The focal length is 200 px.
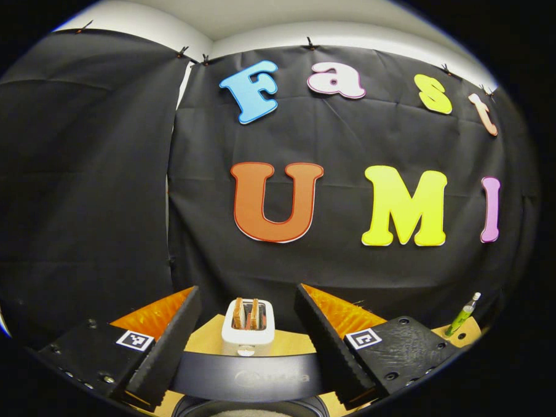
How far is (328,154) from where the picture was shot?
617mm

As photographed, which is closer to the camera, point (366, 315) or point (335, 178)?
point (366, 315)

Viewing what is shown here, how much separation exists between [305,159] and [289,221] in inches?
9.41

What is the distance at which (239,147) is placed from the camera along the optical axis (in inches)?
26.25

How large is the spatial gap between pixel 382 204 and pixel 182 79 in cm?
102.0

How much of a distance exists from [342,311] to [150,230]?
28.07 inches

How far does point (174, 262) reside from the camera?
26.94 inches

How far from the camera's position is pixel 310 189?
24.60 inches

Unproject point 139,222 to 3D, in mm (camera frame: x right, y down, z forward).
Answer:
(-488, 56, 565)

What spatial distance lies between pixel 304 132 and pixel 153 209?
629 mm

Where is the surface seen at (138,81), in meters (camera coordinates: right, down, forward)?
(-0.527, -0.583, 0.457)

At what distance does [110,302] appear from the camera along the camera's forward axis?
1.393 feet

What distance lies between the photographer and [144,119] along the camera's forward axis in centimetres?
53.5

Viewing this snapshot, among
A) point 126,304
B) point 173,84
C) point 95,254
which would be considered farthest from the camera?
point 173,84

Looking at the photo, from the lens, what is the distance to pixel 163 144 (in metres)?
0.626

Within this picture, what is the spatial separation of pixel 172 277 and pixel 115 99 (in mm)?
845

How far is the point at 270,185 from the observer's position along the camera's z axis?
64.5 centimetres

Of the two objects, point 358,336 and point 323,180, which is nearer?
point 358,336

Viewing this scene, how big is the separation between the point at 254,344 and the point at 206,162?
666mm

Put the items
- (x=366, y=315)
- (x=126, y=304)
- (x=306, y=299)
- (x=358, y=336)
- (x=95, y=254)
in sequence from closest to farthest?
(x=358, y=336) → (x=366, y=315) → (x=306, y=299) → (x=95, y=254) → (x=126, y=304)

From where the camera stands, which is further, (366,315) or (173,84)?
(173,84)

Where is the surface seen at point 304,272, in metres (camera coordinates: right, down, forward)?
(0.092, 0.242, 0.619)

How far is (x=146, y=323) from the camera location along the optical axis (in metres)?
0.073
